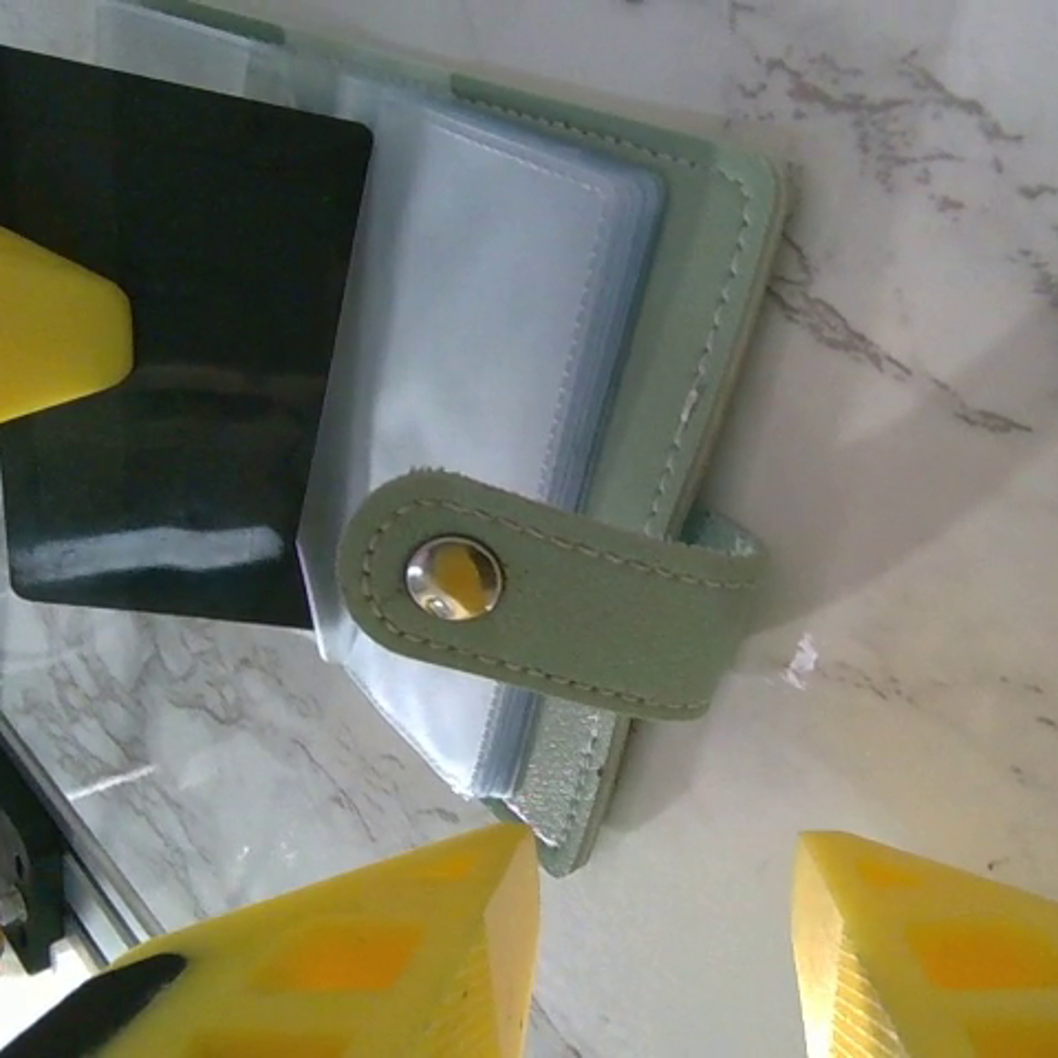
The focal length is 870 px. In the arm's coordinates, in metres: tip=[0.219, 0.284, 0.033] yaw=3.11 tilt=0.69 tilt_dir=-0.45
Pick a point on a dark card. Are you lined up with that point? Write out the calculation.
Dark card: pixel (155, 490)
Going straight down, the gripper lands at: (775, 794)
Offset right in the picture: about -0.100 m
Offset up in the picture: about 0.036 m
Picture right, in the arm's axes = (cos(yaw), sin(yaw)) = (cos(3.11), sin(3.11)) = (-1.000, 0.032)
Picture up, in the arm's axes = (-sin(yaw), cos(yaw)) = (-0.032, -1.000)
Move = offset right * picture right + offset up * picture up = -0.100 * (-1.000, 0.032) + 0.036 * (-0.032, -1.000) = (0.099, -0.039) m
Target = tip + move = (0.219, 0.284) + (0.099, -0.039) = (0.318, 0.245) m
Distance to move = sqrt(0.099^2 + (-0.039)^2) = 0.106 m
Lined up (within 0.02 m)? 0.106 >= 0.02, so no
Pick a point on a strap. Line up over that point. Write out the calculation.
Strap: pixel (613, 618)
Going straight down, the gripper lands at: (775, 794)
Offset right in the picture: about -0.008 m
Offset up in the picture: about 0.028 m
Picture right, in the arm's axes = (cos(yaw), sin(yaw)) = (cos(3.11), sin(3.11)) = (-1.000, 0.032)
Picture up, in the arm's axes = (-sin(yaw), cos(yaw)) = (-0.032, -1.000)
Move = offset right * picture right + offset up * picture up = -0.008 * (-1.000, 0.032) + 0.028 * (-0.032, -1.000) = (0.007, -0.028) m
Target = tip + move = (0.219, 0.284) + (0.007, -0.028) = (0.226, 0.256) m
Distance to move = sqrt(0.007^2 + (-0.028)^2) = 0.029 m
Lined up already (within 0.02 m)? 0.029 >= 0.02, so no
